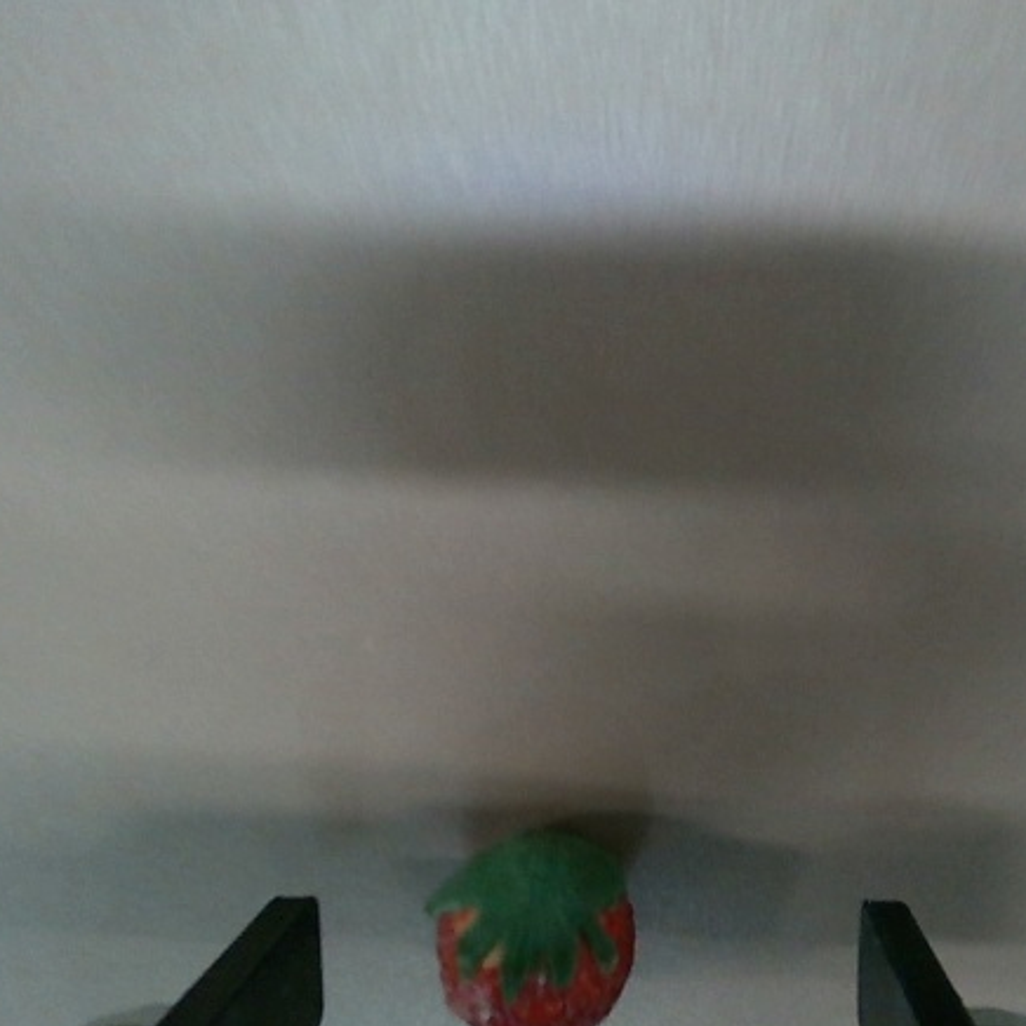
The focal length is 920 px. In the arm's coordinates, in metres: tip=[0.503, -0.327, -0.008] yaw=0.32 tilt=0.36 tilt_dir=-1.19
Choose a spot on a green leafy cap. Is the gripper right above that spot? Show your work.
Green leafy cap: at (533, 961)
Spot straight below the gripper: (592, 919)
Error right in the picture ≈ -0.007 m
Error up in the picture ≈ 0.016 m, ignoring height (the point only appears below the landing spot because of the viewpoint)
Picture right, in the arm's axes = (cos(yaw), sin(yaw)) = (cos(0.32), sin(0.32)) = (0.949, 0.315)
Picture up, in the arm's axes = (-sin(yaw), cos(yaw)) = (-0.315, 0.949)
Move = error right × picture right + error up × picture up = -0.007 × (0.949, 0.315) + 0.016 × (-0.315, 0.949) = (-0.012, 0.013) m
New position = tip + move = (0.503, -0.327) + (-0.012, 0.013) = (0.491, -0.314) m
Length of the move = √((-0.012)² + 0.013²) = 0.018 m
Lined up (within 0.02 m)? 0.018 < 0.02, so yes
